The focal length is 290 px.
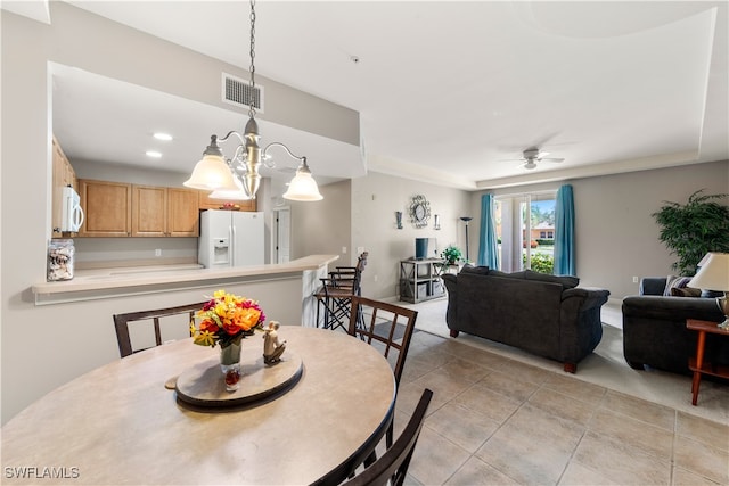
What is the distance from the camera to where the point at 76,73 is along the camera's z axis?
1.79 m

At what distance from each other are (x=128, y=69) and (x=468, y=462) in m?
3.25

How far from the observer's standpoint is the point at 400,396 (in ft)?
7.75

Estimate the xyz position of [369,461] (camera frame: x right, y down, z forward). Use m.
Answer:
(0.02, 0.93, 1.23)

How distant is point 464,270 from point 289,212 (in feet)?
14.0

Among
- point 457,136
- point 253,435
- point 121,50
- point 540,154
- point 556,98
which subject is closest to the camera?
point 253,435

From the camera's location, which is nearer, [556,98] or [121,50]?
[121,50]

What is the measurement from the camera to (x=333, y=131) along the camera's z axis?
2926 mm

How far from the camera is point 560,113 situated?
325 cm

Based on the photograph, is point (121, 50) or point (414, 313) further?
point (121, 50)

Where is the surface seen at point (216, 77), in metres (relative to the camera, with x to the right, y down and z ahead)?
(-1.13, -1.26, 2.21)

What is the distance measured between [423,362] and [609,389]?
157 cm

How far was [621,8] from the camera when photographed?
5.12 feet

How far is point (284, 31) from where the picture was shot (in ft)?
6.35

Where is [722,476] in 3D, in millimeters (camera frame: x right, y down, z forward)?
(1936, 1262, 1562)

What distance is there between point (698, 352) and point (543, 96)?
98.9 inches

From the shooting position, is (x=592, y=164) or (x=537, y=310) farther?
(x=592, y=164)

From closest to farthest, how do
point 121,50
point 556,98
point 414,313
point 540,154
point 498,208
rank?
point 414,313
point 121,50
point 556,98
point 540,154
point 498,208

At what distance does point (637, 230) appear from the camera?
212 inches

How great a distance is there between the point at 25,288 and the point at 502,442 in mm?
2947

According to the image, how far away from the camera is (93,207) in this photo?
372cm

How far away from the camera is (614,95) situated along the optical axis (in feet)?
9.29

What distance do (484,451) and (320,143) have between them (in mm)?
2891
